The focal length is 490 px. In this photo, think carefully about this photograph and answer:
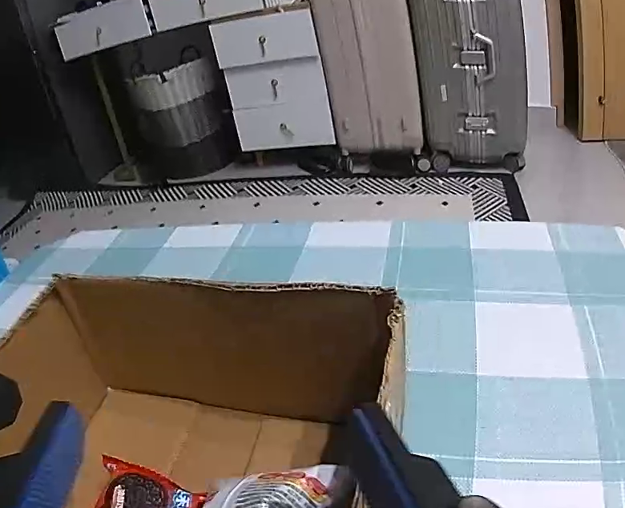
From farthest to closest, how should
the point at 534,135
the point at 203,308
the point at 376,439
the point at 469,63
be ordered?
the point at 534,135 > the point at 469,63 > the point at 203,308 > the point at 376,439

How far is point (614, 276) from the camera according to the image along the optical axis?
382 millimetres

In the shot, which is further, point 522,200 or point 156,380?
point 522,200

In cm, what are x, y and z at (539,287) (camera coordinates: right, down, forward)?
(19.5, 2.5, 38.7)

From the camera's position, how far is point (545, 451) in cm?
25.9

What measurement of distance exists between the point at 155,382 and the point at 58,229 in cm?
188.6

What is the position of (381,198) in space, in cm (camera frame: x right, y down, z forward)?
(23.4, -18.7, 165.1)

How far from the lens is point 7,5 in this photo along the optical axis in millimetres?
1606

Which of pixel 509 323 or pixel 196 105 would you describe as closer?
pixel 509 323

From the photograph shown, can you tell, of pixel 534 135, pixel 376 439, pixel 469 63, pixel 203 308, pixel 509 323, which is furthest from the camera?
pixel 534 135

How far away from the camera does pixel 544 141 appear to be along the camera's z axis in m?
1.92

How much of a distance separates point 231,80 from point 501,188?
1.05m

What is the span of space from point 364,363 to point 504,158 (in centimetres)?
165.8

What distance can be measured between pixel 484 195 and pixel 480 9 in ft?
2.05

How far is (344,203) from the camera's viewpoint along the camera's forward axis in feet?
5.43

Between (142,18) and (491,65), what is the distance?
126.7 centimetres

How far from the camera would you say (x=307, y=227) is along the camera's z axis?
0.52 metres

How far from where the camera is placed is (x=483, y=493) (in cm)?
24.4

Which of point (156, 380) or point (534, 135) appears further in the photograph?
point (534, 135)

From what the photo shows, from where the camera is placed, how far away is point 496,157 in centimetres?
169.1

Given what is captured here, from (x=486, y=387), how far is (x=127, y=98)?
2.13 meters

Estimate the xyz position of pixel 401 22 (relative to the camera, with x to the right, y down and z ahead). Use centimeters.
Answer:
(32.4, -76.4, 149.6)

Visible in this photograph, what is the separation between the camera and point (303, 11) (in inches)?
60.97
